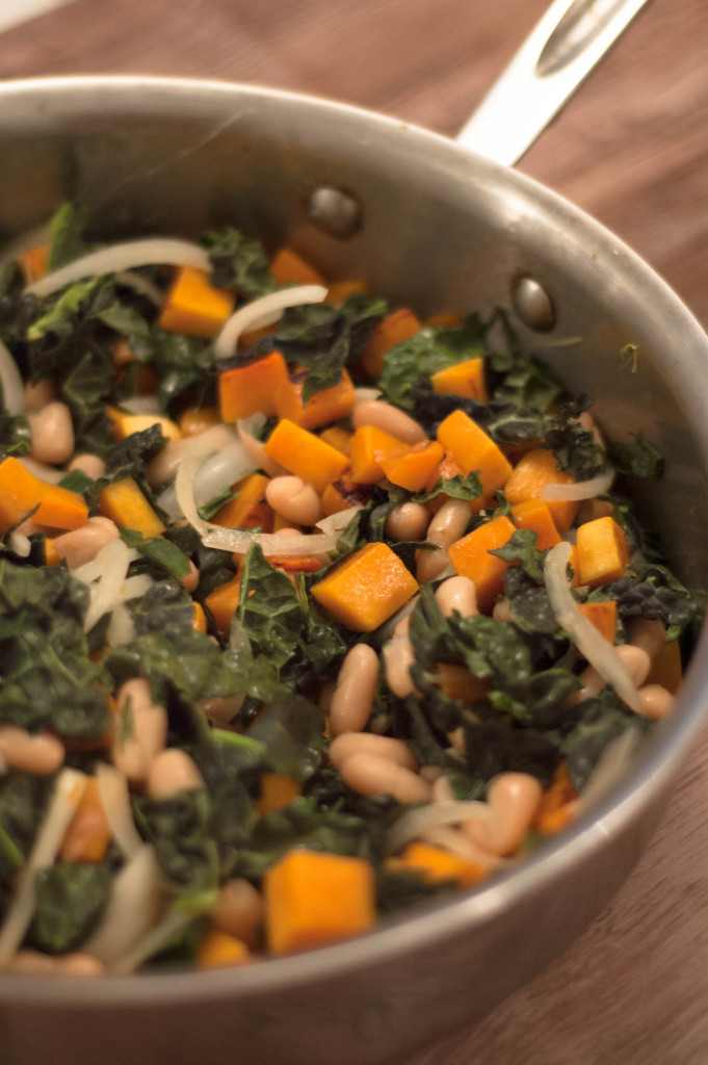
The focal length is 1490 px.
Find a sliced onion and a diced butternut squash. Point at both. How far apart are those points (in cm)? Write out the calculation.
Sliced onion: pixel (125, 262), depth ≈ 32.8 cm
Diced butternut squash: pixel (316, 900), depth ≈ 22.6 cm
Gap in the image plane ≈ 12.3 cm
Depth gap = 32.8 - 22.6 = 10.2 cm
Straight-line distance = √(gap in the image plane² + depth gap²) = √(12.3² + 10.2²) = 16.0 cm
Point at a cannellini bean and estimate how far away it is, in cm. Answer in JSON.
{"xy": [137, 730], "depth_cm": 25.4}
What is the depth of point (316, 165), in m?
0.322
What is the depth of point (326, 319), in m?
0.325
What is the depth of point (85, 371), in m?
0.324
